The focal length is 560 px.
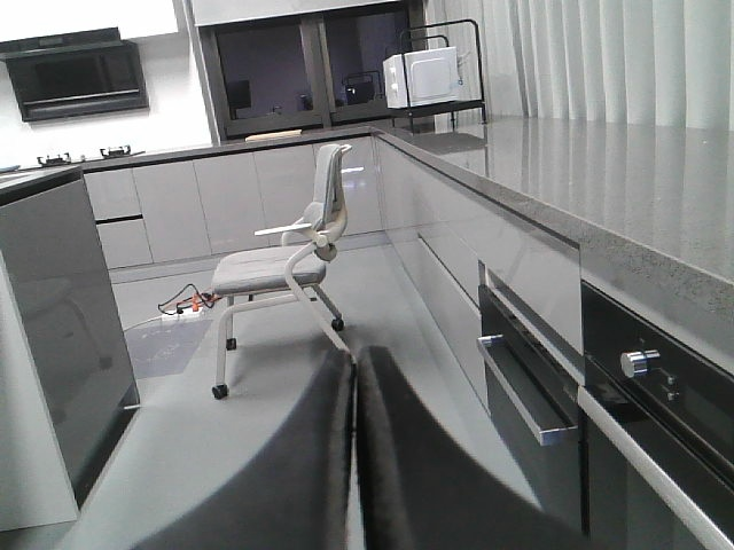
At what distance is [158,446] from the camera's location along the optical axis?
69.91 inches

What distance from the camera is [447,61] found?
2.701m

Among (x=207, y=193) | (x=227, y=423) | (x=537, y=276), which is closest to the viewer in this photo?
(x=537, y=276)

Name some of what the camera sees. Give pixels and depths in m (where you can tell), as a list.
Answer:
- white microwave (418, 75): 2.684 m
- metal handle (512, 395)
- dark grey glossy fridge (57, 332): 1.687 m

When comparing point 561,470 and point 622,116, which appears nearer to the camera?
point 561,470

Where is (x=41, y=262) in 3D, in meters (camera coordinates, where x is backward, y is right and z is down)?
(-1.654, -0.900, 0.041)

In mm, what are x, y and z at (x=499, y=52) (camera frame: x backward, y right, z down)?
(-3014, 768, -1039)

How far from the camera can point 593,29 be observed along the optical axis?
2.044 m

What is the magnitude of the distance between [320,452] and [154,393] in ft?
7.321

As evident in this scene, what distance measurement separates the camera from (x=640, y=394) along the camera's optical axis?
685 mm

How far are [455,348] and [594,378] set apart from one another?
1158mm

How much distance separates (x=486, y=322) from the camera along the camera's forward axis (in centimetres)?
139.4

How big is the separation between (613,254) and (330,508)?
73.2 cm

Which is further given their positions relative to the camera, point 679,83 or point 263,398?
point 263,398

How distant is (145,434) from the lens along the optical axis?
1.847 metres

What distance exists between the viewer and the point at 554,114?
2447 mm

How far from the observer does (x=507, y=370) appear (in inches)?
45.30

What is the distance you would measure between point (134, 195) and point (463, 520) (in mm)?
4132
